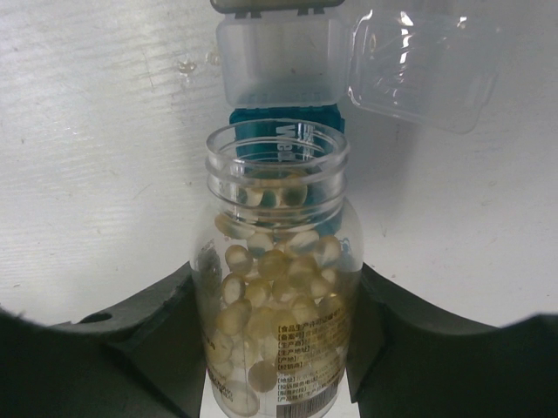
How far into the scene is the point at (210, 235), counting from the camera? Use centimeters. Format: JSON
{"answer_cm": 9.3}
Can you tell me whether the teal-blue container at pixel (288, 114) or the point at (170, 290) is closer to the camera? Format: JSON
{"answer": "point at (170, 290)"}
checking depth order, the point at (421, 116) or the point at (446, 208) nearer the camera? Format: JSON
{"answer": "point at (421, 116)"}
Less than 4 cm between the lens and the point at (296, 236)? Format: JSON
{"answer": false}
